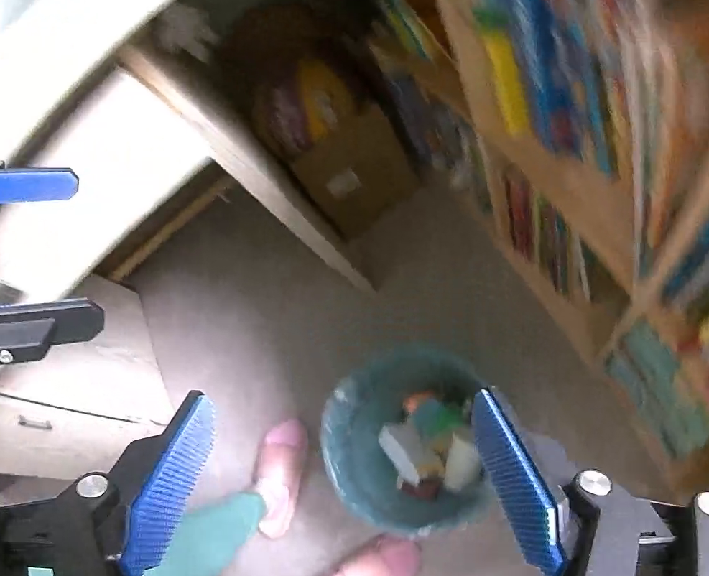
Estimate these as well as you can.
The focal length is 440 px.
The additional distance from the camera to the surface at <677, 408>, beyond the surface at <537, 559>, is 14.8 in.
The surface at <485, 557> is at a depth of 25.4 in.
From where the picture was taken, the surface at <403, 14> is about 19.4 in away.
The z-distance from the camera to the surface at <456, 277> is 33.2 in.
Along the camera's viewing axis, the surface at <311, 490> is 31.5 in out.
